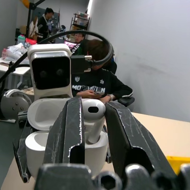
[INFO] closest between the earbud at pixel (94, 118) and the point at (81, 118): The point at (81, 118)
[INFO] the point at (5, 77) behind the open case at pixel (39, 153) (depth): 14.0 cm
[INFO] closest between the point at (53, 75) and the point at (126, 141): The point at (126, 141)
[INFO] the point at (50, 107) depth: 15.2 cm
